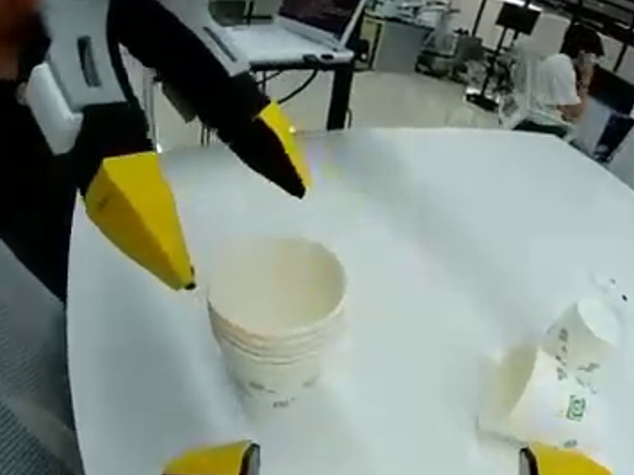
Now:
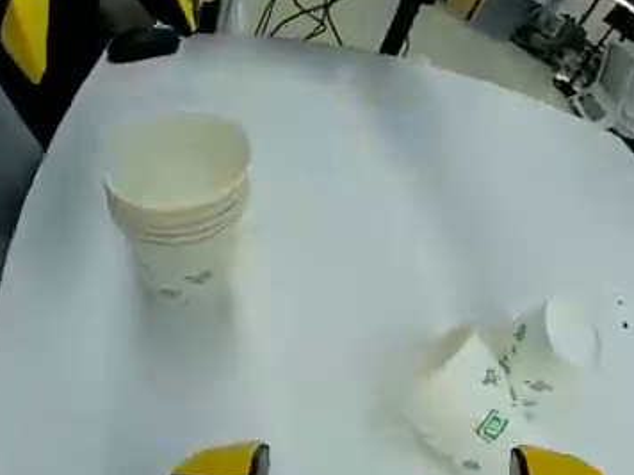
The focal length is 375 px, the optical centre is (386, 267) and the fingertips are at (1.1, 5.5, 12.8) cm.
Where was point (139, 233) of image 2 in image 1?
[259, 357]
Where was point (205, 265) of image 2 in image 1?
[314, 369]
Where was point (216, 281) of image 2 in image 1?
[317, 378]
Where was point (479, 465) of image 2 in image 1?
[575, 442]
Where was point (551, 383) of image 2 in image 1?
[597, 362]
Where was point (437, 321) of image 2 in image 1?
[487, 344]
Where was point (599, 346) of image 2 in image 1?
[622, 321]
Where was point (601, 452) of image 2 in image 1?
out of view
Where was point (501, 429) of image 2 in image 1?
[582, 407]
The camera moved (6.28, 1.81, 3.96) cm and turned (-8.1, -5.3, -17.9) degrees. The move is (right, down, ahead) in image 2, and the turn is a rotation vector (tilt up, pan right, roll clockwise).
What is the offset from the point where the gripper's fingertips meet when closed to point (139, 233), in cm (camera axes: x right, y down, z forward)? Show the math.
Match in image 1: (259, 357)
Lens distortion: too large to triangulate
Depth ~ 13.9 cm
Right of the camera ~ -10.9 cm
Down from the camera ~ -1.5 cm
Offset = (right, down, depth) - fingertips = (-10.9, -1.5, 13.9) - (1.1, 5.5, 12.8) = (-12.0, -7.0, 1.1) cm
Between the fingers? no
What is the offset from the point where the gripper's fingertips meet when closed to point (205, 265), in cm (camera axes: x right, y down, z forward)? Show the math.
Match in image 1: (314, 369)
Lens distortion: too large to triangulate
Depth ~ 17.8 cm
Right of the camera ~ -9.3 cm
Down from the camera ~ -0.1 cm
Offset = (right, down, depth) - fingertips = (-9.3, -0.1, 17.8) - (1.1, 5.5, 12.8) = (-10.4, -5.6, 5.0) cm
Between the fingers? no
